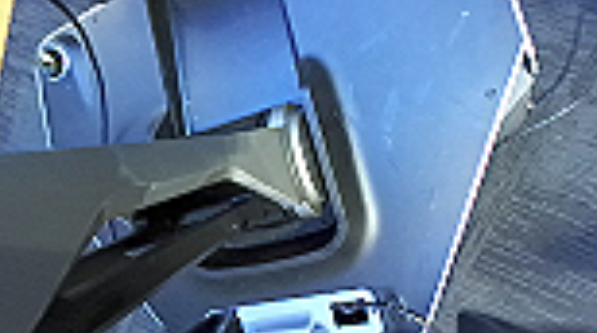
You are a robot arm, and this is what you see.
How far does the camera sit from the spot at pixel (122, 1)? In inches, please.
18.6
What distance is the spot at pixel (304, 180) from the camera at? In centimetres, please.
34.5
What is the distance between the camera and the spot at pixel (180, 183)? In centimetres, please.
18.6
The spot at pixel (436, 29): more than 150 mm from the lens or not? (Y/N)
Y
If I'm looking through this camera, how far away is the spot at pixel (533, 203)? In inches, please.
22.3
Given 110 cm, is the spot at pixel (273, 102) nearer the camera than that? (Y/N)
Y
